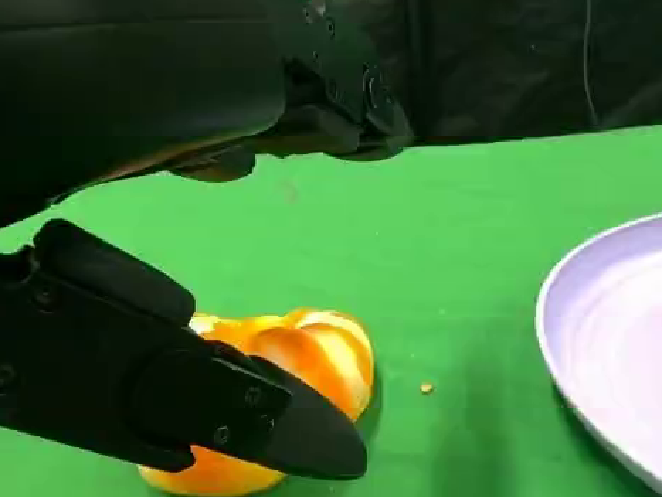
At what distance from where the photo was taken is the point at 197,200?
1.603ft

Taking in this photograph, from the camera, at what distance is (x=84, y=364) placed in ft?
0.28

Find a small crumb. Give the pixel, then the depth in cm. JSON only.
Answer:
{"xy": [427, 388], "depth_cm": 23.5}

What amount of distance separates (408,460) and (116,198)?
435mm

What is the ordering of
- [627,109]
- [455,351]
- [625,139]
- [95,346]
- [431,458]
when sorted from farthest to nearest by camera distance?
1. [627,109]
2. [625,139]
3. [455,351]
4. [431,458]
5. [95,346]

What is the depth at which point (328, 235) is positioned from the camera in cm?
37.7

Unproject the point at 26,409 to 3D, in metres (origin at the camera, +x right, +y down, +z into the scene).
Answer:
(-0.046, 0.024, 0.080)

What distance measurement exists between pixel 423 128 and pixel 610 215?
56.1 centimetres

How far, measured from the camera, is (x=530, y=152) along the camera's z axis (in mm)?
434

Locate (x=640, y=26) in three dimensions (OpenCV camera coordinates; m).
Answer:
(0.402, -0.291, 0.761)

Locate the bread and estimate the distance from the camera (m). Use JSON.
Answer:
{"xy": [296, 354], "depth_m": 0.200}

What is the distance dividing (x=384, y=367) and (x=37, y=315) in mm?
191

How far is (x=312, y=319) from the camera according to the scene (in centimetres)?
23.4

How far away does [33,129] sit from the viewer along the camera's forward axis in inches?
2.36

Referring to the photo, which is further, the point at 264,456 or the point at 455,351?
the point at 455,351

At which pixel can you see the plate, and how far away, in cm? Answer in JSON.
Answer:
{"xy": [658, 343], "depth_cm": 22.8}

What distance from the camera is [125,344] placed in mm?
88

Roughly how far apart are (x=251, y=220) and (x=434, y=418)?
246 millimetres

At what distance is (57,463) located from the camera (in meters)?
0.23

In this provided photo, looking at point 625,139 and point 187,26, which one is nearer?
point 187,26
